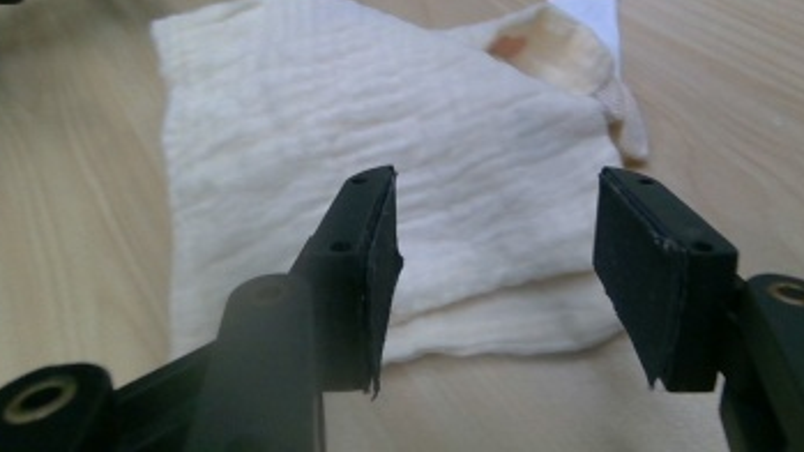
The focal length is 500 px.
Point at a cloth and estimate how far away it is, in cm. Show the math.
Pixel: (323, 91)
Endpoints: (398, 21), (398, 358)
Size in the image = 358 - 21 = 337 px
True size ≈ 11.0 cm
Distance = focal length · true size / size in the image = 500 · 11.0 / 337 = 16.3 cm
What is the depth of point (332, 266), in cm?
7.0
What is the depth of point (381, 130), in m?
0.156
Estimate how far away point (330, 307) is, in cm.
7.1
